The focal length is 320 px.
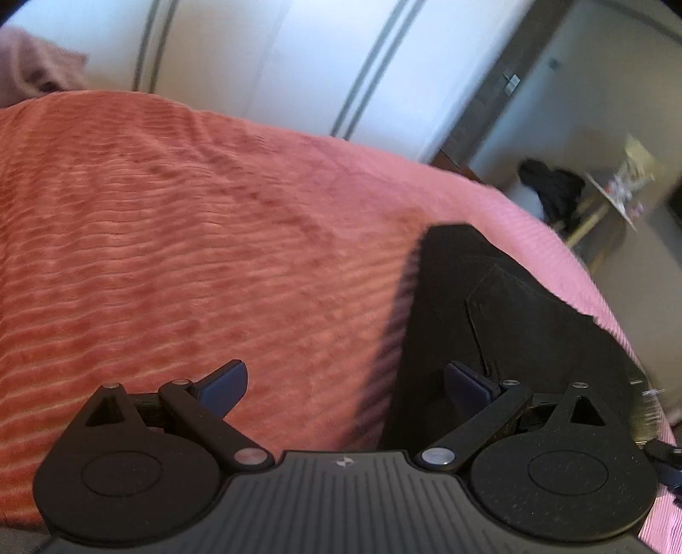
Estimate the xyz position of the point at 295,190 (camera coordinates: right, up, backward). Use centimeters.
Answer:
(-6.3, 11.7, -35.5)

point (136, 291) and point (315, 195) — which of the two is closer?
point (136, 291)

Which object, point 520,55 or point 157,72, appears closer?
point 157,72

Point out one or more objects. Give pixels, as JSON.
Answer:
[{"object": "pants", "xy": [490, 307]}]

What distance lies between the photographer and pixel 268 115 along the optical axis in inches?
44.41

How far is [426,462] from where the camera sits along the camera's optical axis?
60 millimetres

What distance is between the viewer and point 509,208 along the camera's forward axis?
66.4 cm

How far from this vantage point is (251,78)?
980mm

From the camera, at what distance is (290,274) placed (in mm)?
274

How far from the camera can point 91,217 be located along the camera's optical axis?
8.40 inches

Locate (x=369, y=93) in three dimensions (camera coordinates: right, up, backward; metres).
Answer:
(0.078, 0.827, -1.162)

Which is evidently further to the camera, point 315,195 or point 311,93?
point 311,93

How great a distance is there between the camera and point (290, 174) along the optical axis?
0.378 meters

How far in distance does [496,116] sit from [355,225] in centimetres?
265.7

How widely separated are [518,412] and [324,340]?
180 millimetres

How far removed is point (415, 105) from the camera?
4.136 ft

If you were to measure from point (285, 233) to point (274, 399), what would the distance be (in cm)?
16.6

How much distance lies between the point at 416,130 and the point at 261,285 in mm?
1408
